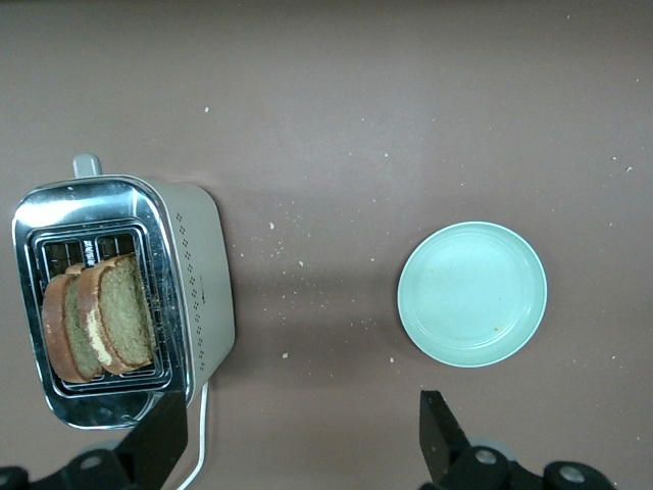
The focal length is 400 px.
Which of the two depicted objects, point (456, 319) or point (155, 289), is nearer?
point (155, 289)

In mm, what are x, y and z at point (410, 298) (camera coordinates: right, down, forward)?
(110, 67, 541)

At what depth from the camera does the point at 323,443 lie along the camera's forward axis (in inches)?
22.81

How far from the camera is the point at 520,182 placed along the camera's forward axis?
52.9 cm

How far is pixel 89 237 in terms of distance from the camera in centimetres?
36.6

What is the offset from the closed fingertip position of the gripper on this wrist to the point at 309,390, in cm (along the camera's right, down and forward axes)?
(-1.9, 14.1, 40.6)

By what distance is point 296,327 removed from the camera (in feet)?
1.84

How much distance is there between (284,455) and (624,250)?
1.848ft

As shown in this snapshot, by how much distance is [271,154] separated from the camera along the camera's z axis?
533 mm

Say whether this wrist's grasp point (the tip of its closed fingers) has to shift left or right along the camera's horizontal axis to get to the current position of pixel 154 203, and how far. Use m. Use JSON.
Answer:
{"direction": "left", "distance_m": 0.152}

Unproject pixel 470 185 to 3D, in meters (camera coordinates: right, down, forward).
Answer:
(0.190, -0.087, 0.531)

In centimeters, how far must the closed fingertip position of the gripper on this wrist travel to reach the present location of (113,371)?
25.9

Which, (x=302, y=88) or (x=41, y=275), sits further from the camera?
(x=302, y=88)

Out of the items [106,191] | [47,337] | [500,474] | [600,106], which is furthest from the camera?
[600,106]

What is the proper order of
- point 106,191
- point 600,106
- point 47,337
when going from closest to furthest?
point 47,337, point 106,191, point 600,106

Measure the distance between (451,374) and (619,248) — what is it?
0.943ft

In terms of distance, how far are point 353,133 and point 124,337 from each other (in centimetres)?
36.3

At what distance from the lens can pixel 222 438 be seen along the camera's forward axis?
58.2cm

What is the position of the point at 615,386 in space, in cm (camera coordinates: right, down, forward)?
(40.7, 19.5, 55.8)

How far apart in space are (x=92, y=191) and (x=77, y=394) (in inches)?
7.82

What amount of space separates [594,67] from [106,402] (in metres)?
0.69

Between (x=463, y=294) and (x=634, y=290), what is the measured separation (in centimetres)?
23.7

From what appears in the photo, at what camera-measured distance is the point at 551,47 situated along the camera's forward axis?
0.51m

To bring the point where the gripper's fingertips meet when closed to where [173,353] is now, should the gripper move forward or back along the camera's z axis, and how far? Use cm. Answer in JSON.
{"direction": "forward", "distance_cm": 21.6}

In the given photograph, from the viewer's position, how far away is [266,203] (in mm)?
541

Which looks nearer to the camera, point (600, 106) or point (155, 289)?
point (155, 289)

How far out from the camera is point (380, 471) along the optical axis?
0.58m
